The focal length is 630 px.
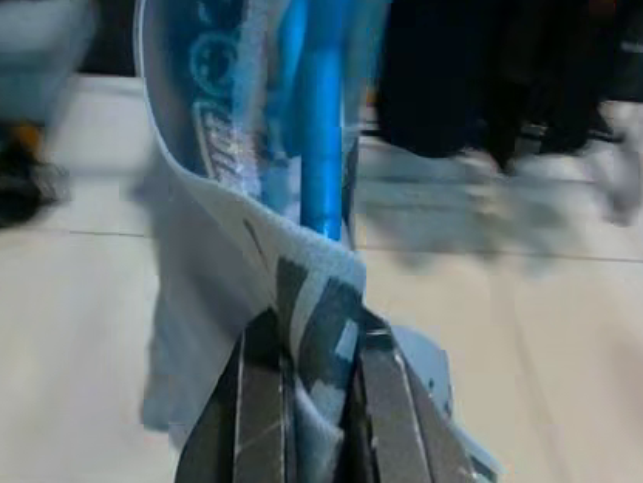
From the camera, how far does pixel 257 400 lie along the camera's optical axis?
0.244 ft

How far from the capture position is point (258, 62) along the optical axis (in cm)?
11.4

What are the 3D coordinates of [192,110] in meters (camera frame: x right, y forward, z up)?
(-0.026, 0.123, 0.026)

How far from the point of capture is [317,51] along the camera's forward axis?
104mm

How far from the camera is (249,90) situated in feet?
0.38

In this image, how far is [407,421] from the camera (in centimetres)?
7.3

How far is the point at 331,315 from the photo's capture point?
7.8cm

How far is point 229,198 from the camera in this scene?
0.09 meters

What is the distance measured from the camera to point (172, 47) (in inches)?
5.02

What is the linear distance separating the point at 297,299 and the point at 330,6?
2.03 inches

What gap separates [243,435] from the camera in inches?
2.78

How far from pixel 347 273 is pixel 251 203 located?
17mm

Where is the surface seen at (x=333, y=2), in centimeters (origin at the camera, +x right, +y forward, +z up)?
(0.2, 10.2, 3.9)

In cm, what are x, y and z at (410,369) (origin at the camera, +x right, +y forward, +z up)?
(1.1, 8.1, -1.6)
